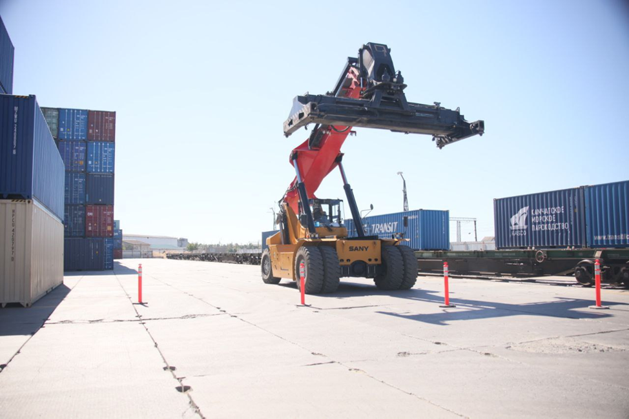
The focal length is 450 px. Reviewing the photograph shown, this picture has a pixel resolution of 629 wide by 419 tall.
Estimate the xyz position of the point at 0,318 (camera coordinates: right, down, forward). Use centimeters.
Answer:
(-671, 233, 953)

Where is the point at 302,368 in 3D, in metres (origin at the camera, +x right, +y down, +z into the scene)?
(-0.14, 1.93, 5.42)

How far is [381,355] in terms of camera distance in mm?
6023

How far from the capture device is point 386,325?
8.20m

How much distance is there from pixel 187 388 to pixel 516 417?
3173 mm

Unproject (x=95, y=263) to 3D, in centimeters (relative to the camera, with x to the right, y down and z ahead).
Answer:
(-1566, 383, 3189)

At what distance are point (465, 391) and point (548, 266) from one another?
14.4 m

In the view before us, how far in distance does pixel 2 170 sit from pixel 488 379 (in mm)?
11914

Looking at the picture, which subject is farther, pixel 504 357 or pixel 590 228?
pixel 590 228

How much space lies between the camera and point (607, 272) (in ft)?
48.0

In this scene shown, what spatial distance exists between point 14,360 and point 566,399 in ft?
21.5

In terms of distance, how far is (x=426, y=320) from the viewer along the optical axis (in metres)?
8.60

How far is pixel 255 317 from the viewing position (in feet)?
30.6

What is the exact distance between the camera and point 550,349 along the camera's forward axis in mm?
6156

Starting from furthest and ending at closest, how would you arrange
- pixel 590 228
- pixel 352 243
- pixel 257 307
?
pixel 590 228 > pixel 352 243 > pixel 257 307

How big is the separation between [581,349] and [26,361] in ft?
24.4

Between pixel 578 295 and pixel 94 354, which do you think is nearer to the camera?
pixel 94 354

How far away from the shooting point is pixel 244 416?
154 inches

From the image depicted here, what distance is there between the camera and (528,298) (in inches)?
466

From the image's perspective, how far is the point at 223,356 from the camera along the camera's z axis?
6082 mm

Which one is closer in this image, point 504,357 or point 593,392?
point 593,392

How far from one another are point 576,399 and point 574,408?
0.25 metres

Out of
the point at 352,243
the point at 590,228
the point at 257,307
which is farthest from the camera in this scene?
the point at 590,228
